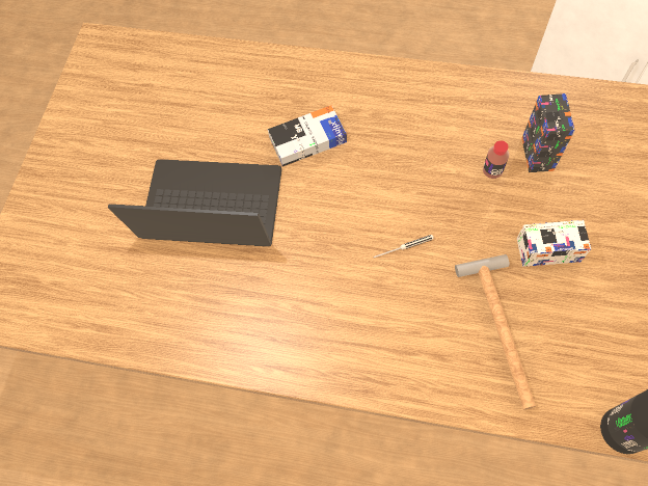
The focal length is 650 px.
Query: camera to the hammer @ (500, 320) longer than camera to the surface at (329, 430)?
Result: no
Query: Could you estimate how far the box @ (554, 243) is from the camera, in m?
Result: around 1.35 meters
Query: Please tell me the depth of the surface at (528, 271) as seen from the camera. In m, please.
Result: around 1.40 meters
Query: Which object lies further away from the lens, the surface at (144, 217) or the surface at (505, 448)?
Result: the surface at (505, 448)
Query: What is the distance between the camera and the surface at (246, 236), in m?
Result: around 1.39 meters
